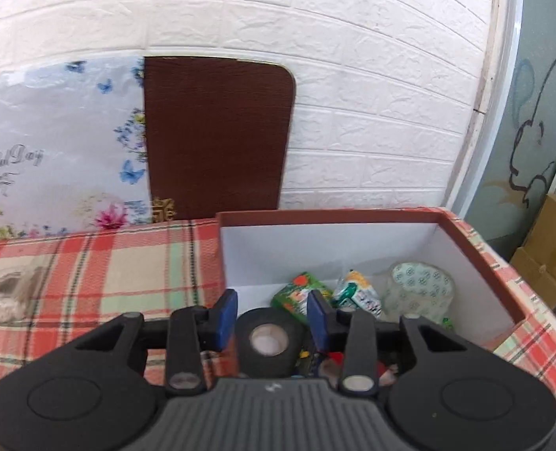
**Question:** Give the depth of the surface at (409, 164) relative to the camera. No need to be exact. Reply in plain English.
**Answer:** The surface at (409, 164) is at a depth of 22in.

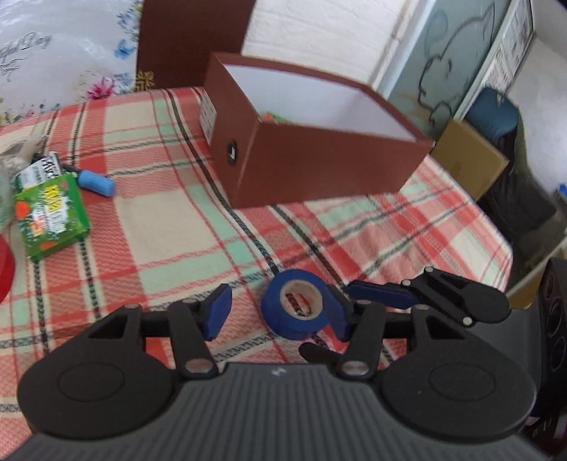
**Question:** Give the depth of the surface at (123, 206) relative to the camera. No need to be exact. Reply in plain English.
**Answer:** The surface at (123, 206) is at a depth of 9in.

